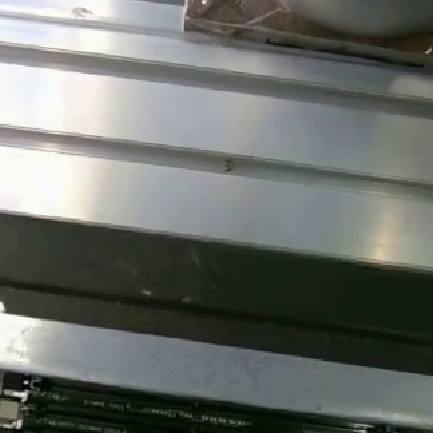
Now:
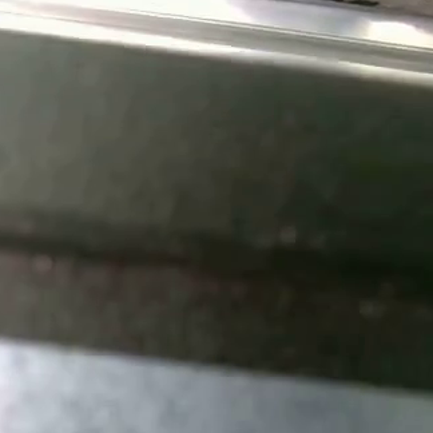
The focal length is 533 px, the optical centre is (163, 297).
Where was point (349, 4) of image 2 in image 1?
[399, 66]
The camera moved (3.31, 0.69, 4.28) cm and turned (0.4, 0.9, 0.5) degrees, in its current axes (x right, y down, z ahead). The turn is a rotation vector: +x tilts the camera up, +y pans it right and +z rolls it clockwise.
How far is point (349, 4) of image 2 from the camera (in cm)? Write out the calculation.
Match in image 1: (399, 66)
Lens distortion: small
Corrected for the turn = (399, 66) rotated by (-0.4, -0.9, -0.5) degrees = (386, 70)
Parallax in y = 70 - 4 = 66 px
Pixels from centre = 70 - 297 = -227 px
Depth = (focal length · move down - pixels from centre · move ahead) / parallax = (533 · 0.69 - (-227) · 4.28) / 66 = (367.77 - (-971.56)) / 66 = 1339.33 / 66 = 20.3 cm
